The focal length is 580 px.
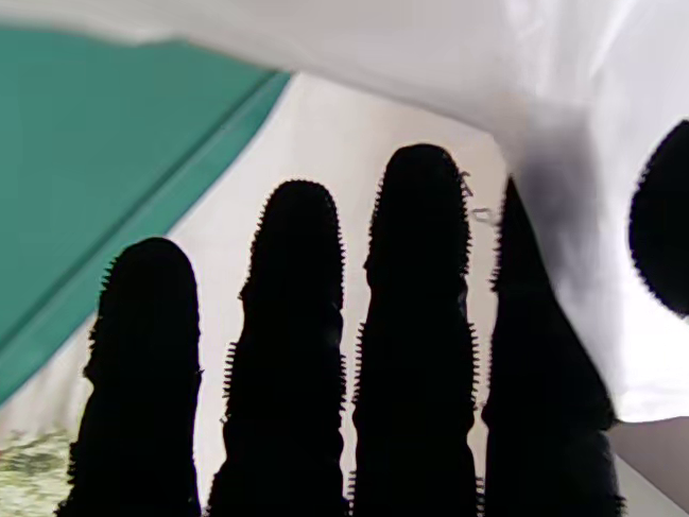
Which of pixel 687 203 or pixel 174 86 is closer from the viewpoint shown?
pixel 687 203

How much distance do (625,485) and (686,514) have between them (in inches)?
4.38

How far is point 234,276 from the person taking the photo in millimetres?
655

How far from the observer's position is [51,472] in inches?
23.19

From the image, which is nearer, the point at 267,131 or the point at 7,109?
the point at 7,109

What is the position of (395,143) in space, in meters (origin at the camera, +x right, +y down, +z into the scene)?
(0.064, -0.139, 0.703)

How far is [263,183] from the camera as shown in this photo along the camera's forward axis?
0.670 meters

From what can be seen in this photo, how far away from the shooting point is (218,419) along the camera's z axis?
0.641m

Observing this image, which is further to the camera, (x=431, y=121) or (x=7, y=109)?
(x=431, y=121)

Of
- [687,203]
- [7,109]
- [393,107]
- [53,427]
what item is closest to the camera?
[687,203]

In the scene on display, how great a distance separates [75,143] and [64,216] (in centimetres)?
3.2

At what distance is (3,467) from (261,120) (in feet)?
1.422

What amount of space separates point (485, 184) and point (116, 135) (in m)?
0.533

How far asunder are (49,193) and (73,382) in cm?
40.0

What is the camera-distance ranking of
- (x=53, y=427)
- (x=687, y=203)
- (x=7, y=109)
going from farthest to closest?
(x=53, y=427), (x=7, y=109), (x=687, y=203)

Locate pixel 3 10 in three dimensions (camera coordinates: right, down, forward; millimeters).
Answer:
(-144, -106, 265)

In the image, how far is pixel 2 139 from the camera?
25.9cm

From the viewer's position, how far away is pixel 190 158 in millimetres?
276

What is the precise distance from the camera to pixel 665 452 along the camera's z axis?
729mm

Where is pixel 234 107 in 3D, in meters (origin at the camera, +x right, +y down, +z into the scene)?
(-0.051, -0.072, 0.286)

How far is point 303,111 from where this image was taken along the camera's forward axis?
0.684 metres

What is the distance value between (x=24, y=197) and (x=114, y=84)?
0.208 feet

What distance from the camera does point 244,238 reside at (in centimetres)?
66.0
